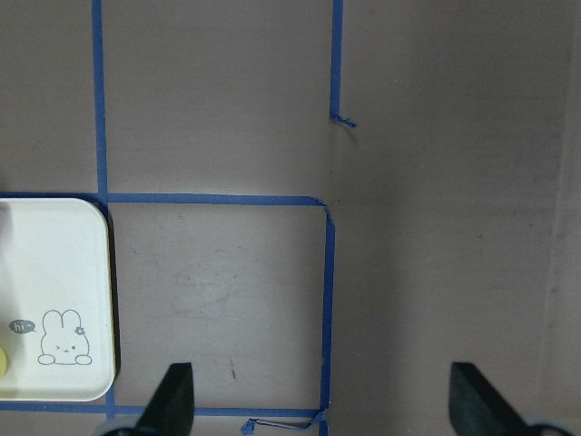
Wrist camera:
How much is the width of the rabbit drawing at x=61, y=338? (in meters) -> approximately 0.047 m
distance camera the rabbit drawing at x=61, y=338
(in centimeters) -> approximately 46.1 cm
